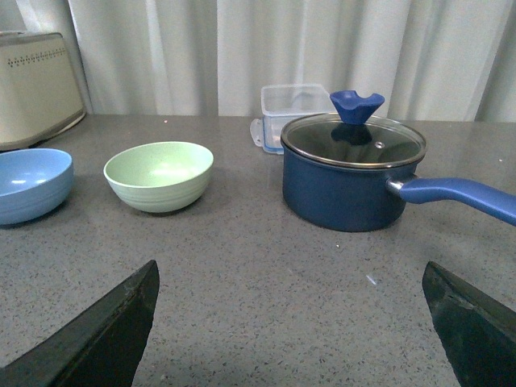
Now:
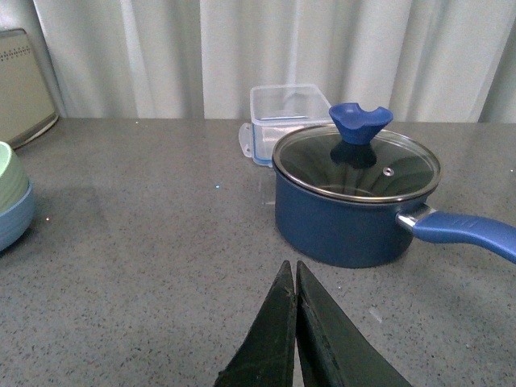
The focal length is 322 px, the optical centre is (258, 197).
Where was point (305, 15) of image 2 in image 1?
[312, 21]
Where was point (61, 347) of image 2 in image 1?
[102, 283]
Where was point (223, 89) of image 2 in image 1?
[236, 88]
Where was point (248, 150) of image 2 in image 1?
[259, 140]
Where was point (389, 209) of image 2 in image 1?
[380, 175]
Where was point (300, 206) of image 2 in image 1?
[304, 176]
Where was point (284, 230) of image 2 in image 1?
[290, 201]
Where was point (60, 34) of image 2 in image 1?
[91, 38]
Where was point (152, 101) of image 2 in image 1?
[171, 99]
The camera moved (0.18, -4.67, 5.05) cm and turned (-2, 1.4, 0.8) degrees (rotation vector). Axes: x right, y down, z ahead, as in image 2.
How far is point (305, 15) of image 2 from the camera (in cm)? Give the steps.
In image 1: (312, 21)
Lens distortion: small
With the camera's turn undone = (312, 21) rotated by (2, -1.4, -0.8) degrees = (302, 6)
Parallax in y = 6 - 15 = -9 px, too small to triangulate
Depth ≈ 58.4 cm
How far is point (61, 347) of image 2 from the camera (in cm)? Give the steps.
In image 1: (102, 283)
Lens distortion: small
With the camera's turn undone = (102, 283) rotated by (2, -1.4, -0.8) degrees = (95, 274)
Parallax in y = 274 - 347 = -73 px
Pixels from centre = 274 - 197 = 77 px
Depth = (focal length * move down - pixels from centre * move ahead) / parallax = (322 * (-4.67) - 77 * 5.05) / (-73) = (-1503.74 - 388.85) / (-73) = -1892.59 / (-73) = 25.9 cm
